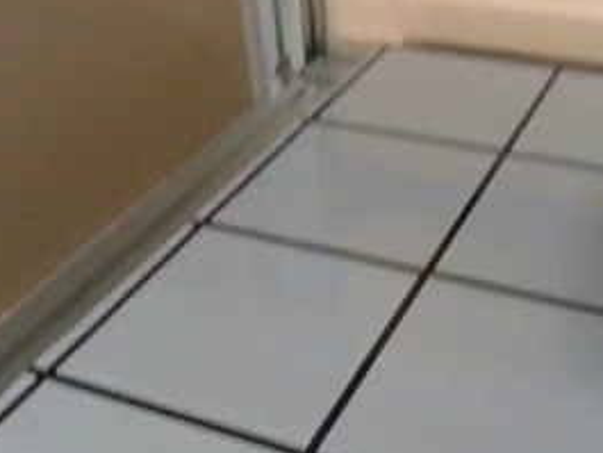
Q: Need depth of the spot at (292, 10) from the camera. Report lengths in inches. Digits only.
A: 22.0
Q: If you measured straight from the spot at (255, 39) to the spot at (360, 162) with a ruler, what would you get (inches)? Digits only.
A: 7.0
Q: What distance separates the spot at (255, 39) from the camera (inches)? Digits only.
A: 22.1
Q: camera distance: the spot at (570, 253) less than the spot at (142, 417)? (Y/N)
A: N.
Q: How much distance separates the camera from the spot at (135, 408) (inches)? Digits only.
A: 11.4
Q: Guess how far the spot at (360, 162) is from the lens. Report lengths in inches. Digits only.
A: 16.3
